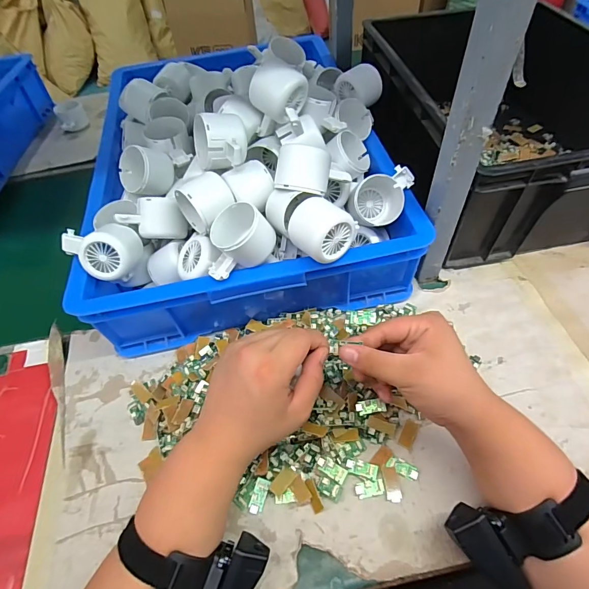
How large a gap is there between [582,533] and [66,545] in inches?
18.09

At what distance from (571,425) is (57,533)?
1.790ft

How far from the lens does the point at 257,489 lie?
1.256 feet

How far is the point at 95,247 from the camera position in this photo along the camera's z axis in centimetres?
41.0

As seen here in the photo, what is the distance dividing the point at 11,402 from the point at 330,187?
47.6 centimetres

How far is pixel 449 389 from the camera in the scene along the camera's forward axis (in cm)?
31.1

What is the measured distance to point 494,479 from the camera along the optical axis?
1.025 ft

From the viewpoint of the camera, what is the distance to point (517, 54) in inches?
11.65

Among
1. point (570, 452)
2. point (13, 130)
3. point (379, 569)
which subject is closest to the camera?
point (379, 569)

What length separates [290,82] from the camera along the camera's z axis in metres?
0.412

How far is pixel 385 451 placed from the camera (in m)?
0.400

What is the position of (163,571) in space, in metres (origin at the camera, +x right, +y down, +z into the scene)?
(-0.099, 0.209, 0.283)

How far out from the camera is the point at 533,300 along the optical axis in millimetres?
503

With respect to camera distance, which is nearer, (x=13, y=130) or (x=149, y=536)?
(x=149, y=536)

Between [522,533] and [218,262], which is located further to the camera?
[218,262]

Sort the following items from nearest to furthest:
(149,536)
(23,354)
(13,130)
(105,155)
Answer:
1. (149,536)
2. (23,354)
3. (105,155)
4. (13,130)

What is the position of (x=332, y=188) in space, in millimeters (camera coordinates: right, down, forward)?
(45, -126, 447)

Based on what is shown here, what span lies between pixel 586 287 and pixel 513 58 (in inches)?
13.85

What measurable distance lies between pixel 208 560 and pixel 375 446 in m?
0.193

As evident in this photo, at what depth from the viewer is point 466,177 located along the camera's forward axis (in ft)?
1.277

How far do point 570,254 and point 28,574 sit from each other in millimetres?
757

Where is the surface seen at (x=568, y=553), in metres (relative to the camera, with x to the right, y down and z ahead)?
(0.207, 0.196, 0.284)

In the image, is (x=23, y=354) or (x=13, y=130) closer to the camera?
(x=23, y=354)
